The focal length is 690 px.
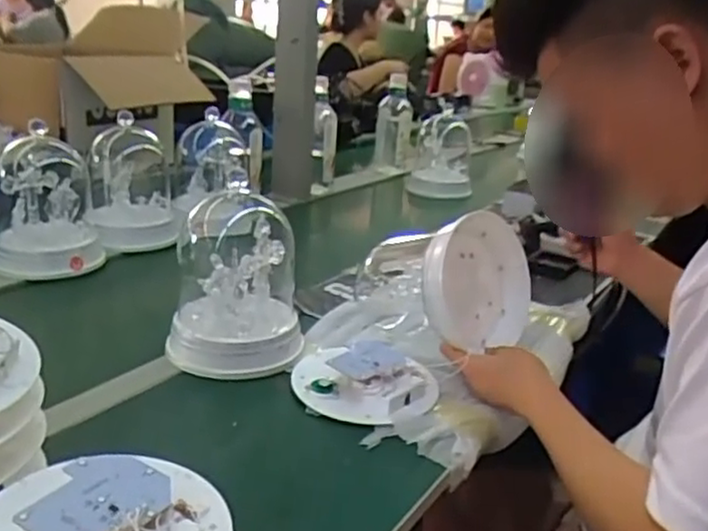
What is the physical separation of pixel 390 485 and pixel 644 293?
1.642 ft

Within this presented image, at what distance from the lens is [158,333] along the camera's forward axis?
108.8 cm

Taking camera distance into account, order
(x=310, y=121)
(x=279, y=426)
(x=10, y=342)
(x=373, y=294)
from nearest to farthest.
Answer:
(x=10, y=342)
(x=279, y=426)
(x=373, y=294)
(x=310, y=121)

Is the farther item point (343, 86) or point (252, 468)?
point (343, 86)

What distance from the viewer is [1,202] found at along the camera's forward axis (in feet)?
3.075

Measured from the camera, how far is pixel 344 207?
4.876ft

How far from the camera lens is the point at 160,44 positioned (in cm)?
154.2

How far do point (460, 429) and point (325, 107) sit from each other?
2.789 ft

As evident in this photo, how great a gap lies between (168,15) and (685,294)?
4.099 feet

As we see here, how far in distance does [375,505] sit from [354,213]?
0.991 metres

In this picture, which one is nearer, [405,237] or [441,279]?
[441,279]

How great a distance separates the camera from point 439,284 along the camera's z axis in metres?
0.709

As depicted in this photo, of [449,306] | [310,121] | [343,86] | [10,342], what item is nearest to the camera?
[10,342]

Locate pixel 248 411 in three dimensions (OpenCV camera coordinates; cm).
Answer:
(-10.2, 14.1, 66.3)

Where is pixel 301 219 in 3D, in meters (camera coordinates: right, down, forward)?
(-0.105, -0.091, 1.373)

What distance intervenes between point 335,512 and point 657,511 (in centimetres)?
23.9

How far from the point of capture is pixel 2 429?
17.57 inches

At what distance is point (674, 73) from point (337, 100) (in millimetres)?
1625

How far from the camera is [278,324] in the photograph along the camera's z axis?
2.434 feet

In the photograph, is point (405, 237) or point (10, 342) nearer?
point (10, 342)

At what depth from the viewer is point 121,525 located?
382 mm

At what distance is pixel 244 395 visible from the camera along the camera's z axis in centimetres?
68.8

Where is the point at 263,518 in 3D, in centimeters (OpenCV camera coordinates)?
(-7.0, 19.6, 53.2)
